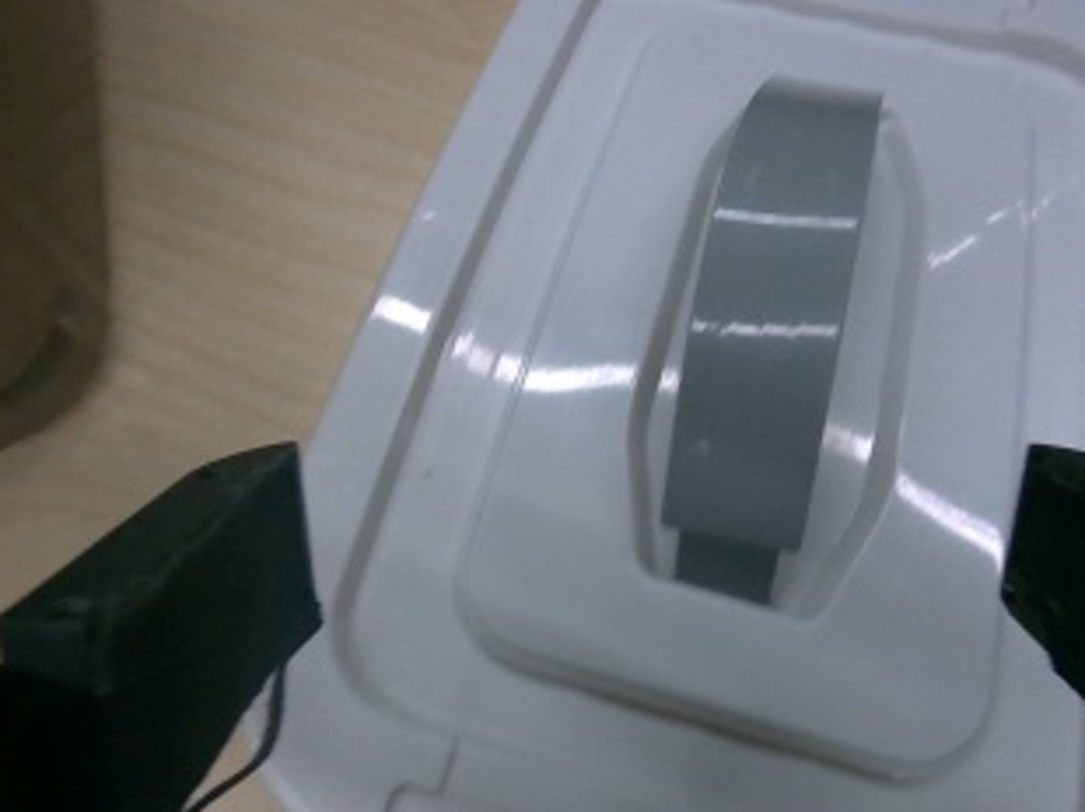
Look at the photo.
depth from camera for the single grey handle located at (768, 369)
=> The camera is 12.4 cm from the single grey handle located at (768, 369).
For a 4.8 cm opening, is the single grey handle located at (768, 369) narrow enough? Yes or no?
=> yes
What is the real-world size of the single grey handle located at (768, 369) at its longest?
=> 9.3 cm.
